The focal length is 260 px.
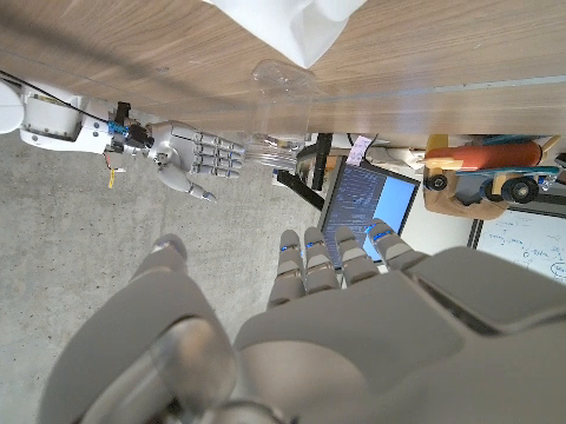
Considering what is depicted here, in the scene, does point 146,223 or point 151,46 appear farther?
point 146,223

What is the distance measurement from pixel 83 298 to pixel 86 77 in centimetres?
67.8

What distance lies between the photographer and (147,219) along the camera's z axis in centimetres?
98.9

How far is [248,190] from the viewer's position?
1385 mm

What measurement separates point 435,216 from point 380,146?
4.421 ft

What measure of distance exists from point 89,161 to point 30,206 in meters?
0.202

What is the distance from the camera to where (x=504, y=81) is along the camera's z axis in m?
0.347

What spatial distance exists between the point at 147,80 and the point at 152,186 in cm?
52.5

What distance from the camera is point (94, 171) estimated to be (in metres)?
0.823

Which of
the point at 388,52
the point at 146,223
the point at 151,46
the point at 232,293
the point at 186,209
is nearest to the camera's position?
the point at 388,52

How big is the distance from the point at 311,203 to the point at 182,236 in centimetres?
58.0

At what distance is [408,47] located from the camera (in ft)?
0.981

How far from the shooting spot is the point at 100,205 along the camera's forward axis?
851mm

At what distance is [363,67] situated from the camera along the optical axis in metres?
0.355

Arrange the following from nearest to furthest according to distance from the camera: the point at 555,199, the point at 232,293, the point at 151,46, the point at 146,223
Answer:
1. the point at 151,46
2. the point at 146,223
3. the point at 232,293
4. the point at 555,199

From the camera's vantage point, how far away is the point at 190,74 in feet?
1.528

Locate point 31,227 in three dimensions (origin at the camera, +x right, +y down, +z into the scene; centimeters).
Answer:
(-75.0, 4.3, 71.0)

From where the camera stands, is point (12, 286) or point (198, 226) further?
point (198, 226)

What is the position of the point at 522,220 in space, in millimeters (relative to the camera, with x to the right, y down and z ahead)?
(1418, 54, 1697)

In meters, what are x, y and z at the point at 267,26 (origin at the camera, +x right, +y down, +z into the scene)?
(-0.011, -0.109, 0.172)

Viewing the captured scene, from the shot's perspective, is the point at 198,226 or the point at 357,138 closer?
the point at 357,138

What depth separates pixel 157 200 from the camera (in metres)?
1.007

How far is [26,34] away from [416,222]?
2.414 m
